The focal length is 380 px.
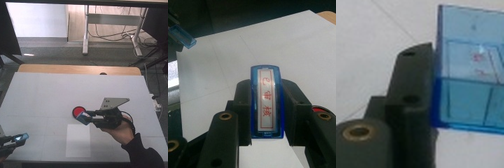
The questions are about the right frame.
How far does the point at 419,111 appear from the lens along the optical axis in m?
0.086

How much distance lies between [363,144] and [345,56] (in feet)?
0.481

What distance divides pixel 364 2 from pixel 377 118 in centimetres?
16.0

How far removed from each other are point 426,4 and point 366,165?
7.45 inches

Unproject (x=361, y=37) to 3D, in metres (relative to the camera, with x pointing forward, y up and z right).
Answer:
(0.227, 0.027, -0.034)

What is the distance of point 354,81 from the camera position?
0.210 metres

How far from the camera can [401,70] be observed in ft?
0.339

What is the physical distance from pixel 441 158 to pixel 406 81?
0.102 meters

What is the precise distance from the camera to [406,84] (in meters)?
0.096

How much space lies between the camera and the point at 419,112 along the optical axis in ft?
0.281

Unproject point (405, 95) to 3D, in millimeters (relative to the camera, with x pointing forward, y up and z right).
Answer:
(92, -3, -3)

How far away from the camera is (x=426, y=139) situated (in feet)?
0.285

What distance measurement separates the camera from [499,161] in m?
0.194

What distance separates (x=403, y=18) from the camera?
0.239 metres

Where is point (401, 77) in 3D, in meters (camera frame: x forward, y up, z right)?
(0.100, 0.001, -0.005)

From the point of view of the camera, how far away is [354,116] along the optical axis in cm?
19.9
